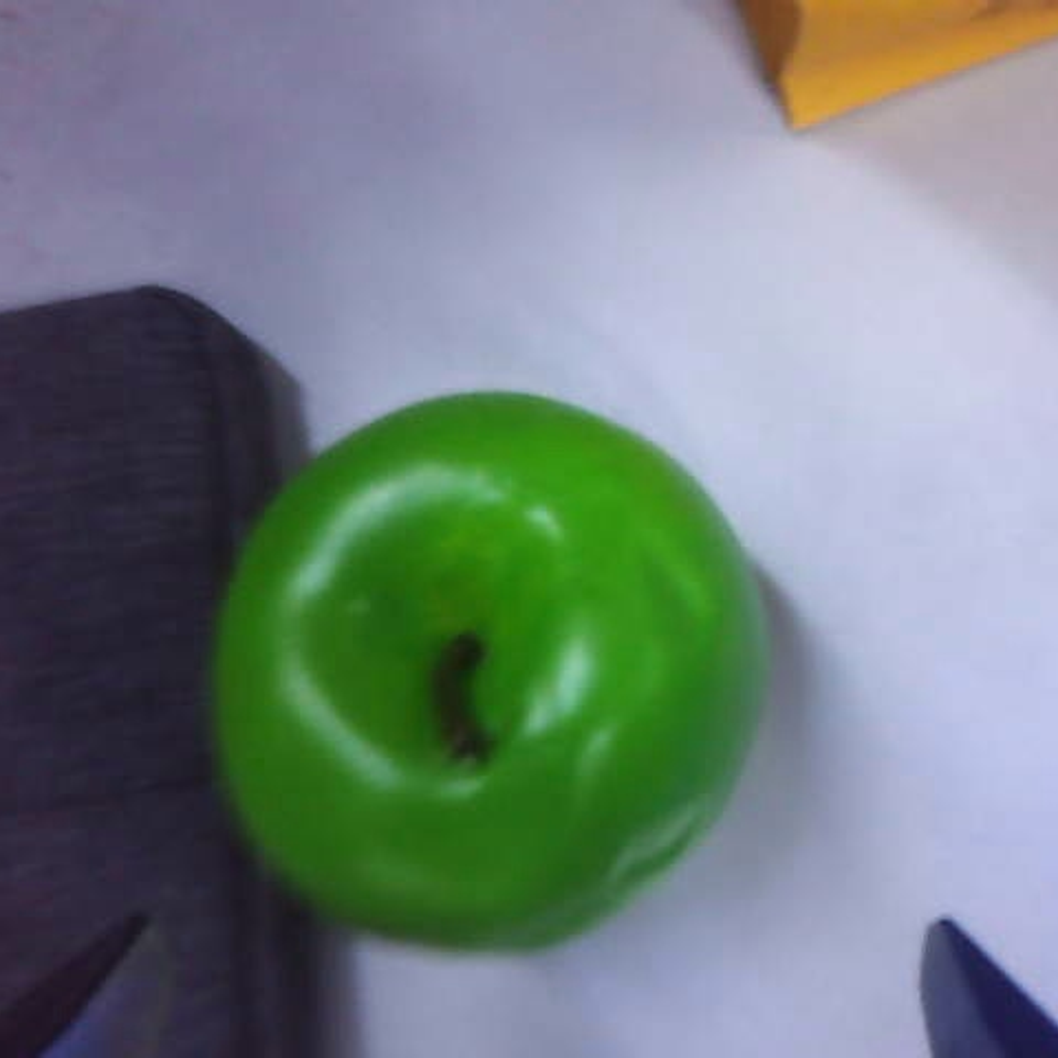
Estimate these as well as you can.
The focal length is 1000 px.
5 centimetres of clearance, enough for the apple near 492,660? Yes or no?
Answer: No.
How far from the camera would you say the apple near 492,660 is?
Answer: 0.124 metres.
